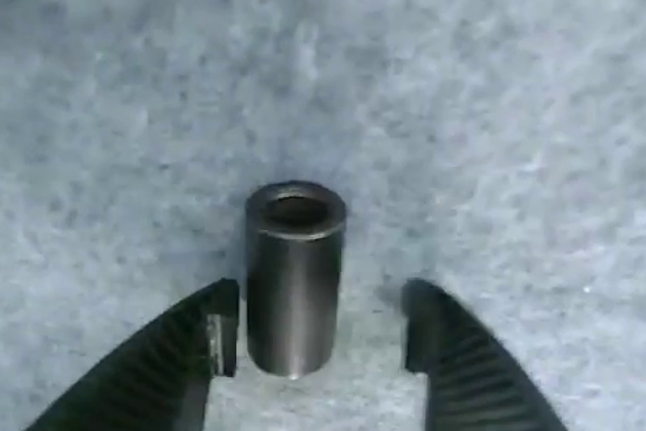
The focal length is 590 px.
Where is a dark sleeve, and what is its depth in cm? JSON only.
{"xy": [293, 273], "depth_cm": 10.5}
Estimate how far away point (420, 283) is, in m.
0.123
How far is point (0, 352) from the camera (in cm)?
14.1
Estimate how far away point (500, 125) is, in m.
0.106
